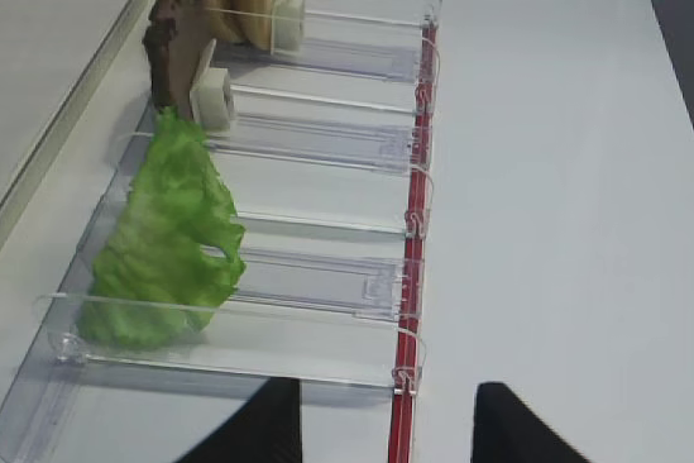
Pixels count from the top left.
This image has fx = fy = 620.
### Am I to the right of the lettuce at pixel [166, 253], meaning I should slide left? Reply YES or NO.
YES

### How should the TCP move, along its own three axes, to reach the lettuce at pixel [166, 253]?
left 10.6 cm; down 2.5 cm; forward 17.1 cm

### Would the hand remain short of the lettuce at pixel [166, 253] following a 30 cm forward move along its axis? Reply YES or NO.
NO

